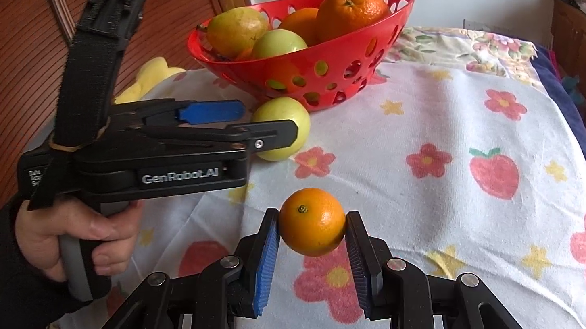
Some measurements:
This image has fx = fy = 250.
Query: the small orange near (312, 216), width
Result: 2.9 cm.
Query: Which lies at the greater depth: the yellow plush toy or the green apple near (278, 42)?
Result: The yellow plush toy.
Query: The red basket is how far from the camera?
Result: 18.3 cm.
